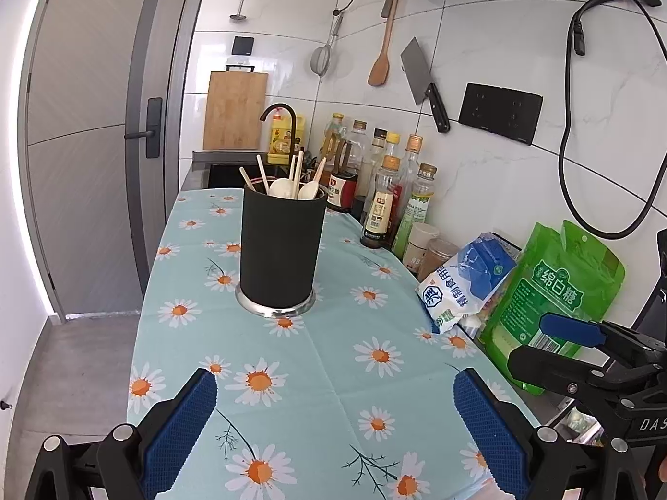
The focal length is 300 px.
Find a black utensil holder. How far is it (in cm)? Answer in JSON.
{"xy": [282, 247], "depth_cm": 34.7}
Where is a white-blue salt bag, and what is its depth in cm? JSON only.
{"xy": [467, 280], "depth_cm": 44.1}
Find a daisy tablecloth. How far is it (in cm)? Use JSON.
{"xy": [336, 382], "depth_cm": 32.3}
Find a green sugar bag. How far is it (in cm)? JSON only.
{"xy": [557, 295], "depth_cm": 31.5}
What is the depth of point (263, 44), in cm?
91.0
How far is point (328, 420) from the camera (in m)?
0.279
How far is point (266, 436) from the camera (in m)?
0.249
